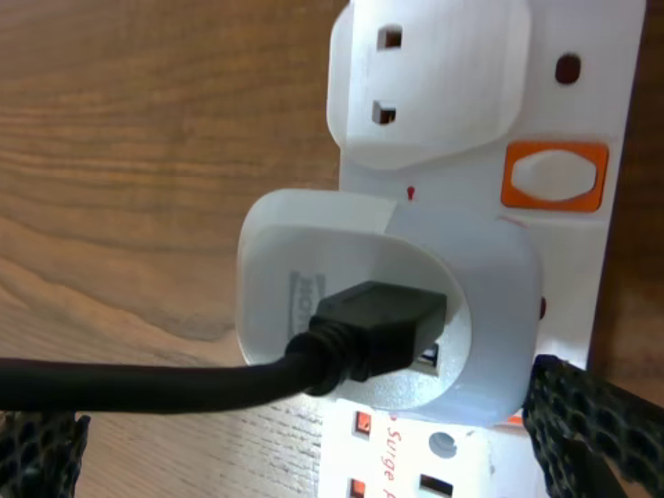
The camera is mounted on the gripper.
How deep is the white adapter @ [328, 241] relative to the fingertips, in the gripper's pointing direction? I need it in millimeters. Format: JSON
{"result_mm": 14}
